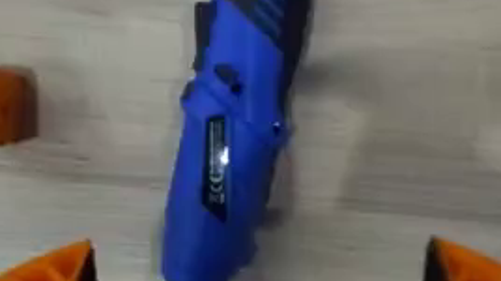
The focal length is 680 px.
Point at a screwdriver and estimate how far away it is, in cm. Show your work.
Position in the image: (229, 102)
Opposite edges: (181, 112), (288, 129)
Size in pixels = sqrt((288 - 181)^2 + (129 - 112)^2) = 108 px
True size ≈ 5.4 cm
Distance from the camera = focal length * true size / size in pixels = 680 * 5.4 / 108 = 34.0 cm
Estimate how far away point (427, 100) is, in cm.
36.5
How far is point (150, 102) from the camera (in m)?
0.37
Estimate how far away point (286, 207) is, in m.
0.38
